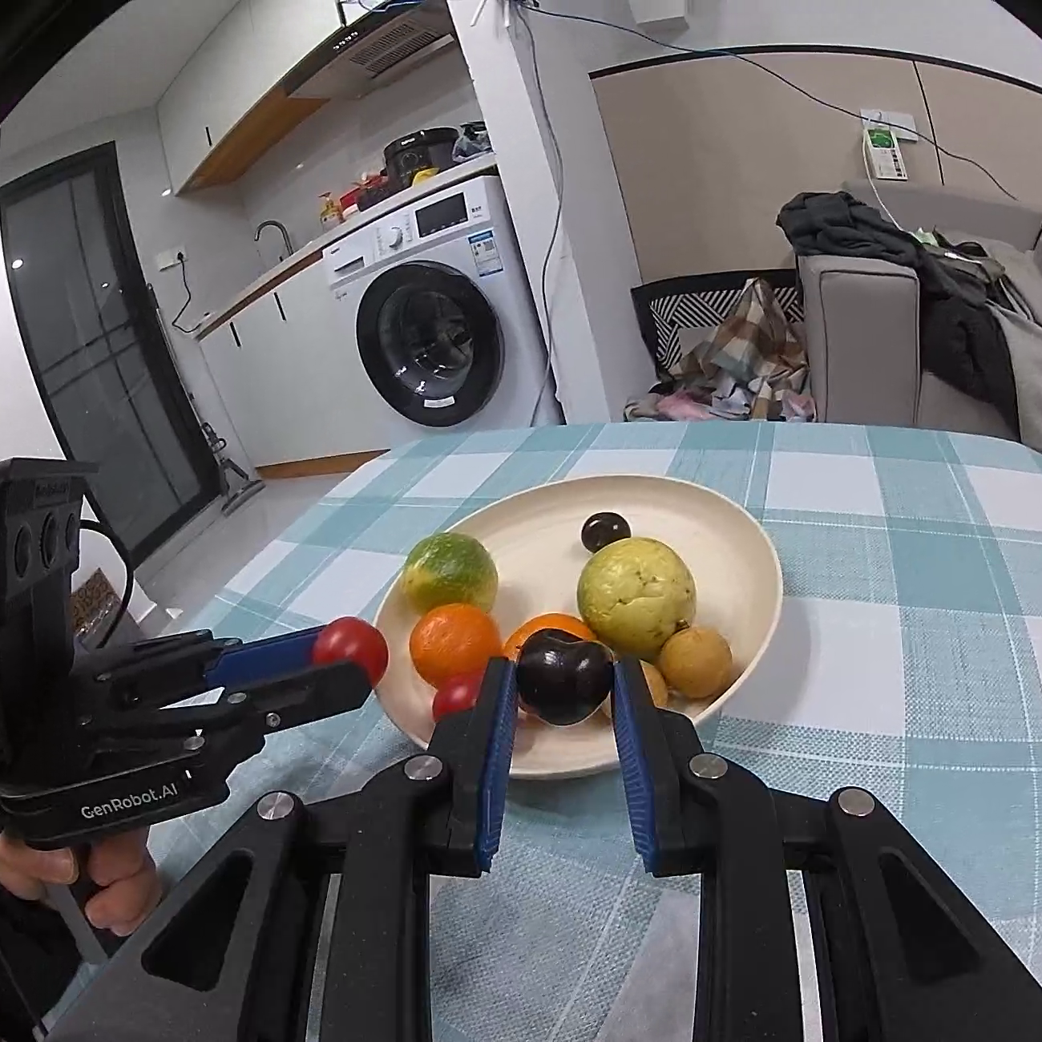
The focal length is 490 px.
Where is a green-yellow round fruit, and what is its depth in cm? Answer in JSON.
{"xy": [447, 569], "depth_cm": 22.3}
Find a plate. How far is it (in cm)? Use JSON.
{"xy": [531, 530], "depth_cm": 30.3}
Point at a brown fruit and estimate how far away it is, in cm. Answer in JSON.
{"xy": [696, 664], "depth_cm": 16.7}
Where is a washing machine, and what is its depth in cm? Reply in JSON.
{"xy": [429, 284], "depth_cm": 106.3}
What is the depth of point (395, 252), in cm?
104.3
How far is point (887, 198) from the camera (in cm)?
84.4
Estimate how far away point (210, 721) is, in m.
0.111
